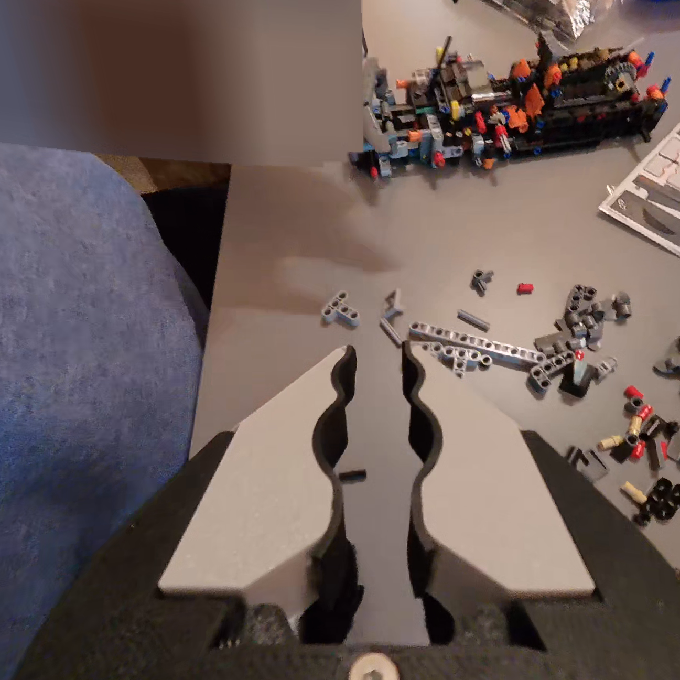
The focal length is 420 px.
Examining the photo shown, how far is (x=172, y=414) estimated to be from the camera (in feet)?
0.846

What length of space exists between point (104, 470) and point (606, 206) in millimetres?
364

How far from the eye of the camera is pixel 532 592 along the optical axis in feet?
0.184

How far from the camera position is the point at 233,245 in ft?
1.107

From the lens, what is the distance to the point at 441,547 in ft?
0.211

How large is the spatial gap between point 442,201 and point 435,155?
0.033 m

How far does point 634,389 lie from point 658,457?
42 mm

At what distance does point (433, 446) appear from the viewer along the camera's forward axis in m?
0.089

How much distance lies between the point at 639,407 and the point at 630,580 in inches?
8.39

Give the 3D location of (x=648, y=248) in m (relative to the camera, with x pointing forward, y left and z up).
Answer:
(0.289, -0.220, 0.063)

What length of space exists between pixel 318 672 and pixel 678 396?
27.8 cm

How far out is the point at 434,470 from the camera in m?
0.080

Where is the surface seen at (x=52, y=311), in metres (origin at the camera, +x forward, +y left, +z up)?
(0.213, 0.132, 0.010)

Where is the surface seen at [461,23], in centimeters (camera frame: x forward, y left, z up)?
(44.9, -12.4, 30.7)

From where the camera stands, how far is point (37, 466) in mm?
187

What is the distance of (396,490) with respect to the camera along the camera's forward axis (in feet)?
0.750

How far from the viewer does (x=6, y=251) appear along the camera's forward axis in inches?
8.09

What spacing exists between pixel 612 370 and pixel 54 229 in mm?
316
